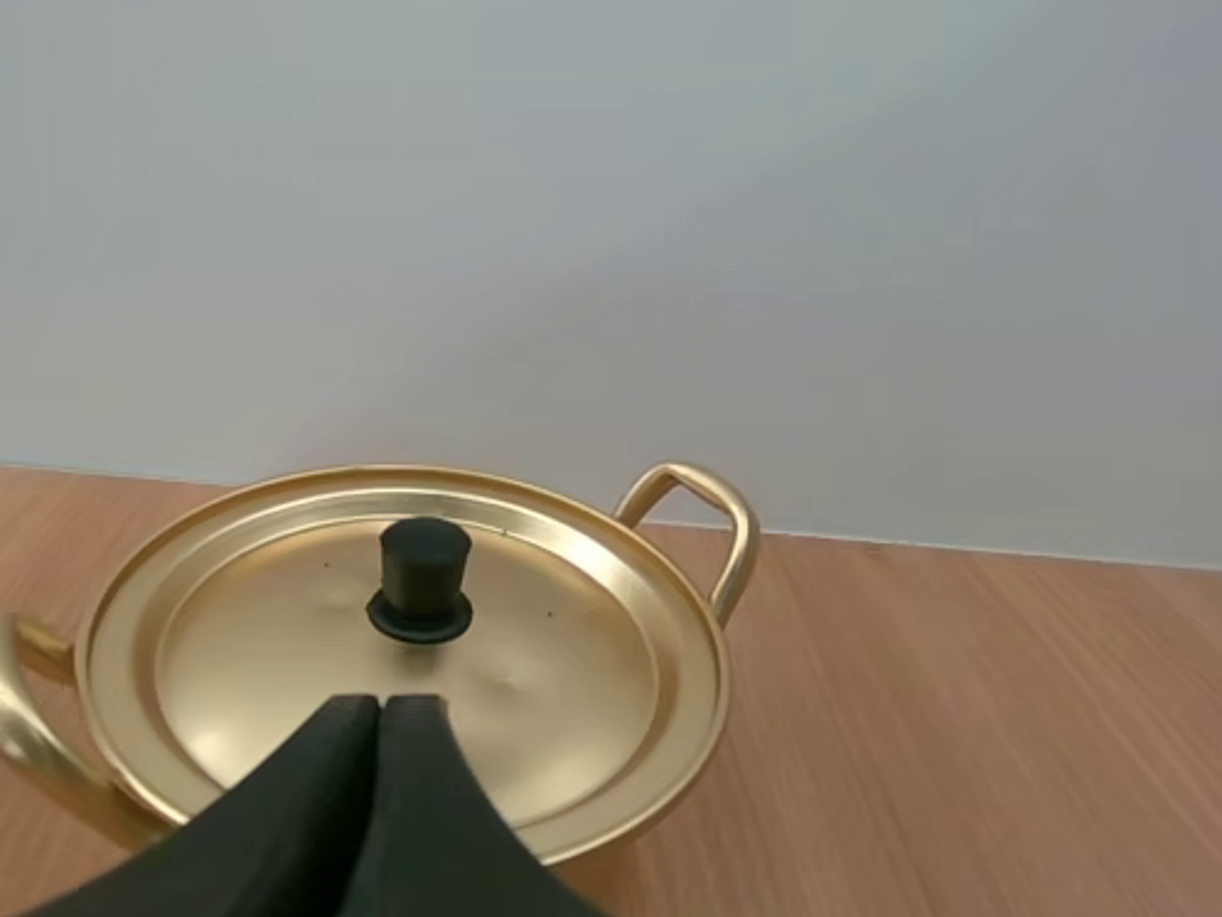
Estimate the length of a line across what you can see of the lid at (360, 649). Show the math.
Actual span ≈ 15.7 cm
Edges: (90, 620), (725, 690)
Span in the image = sqrt((725 - 90)^2 + (690 - 620)^2) = 639 px
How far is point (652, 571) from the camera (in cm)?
28.5
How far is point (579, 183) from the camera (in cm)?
37.3
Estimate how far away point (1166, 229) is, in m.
0.379
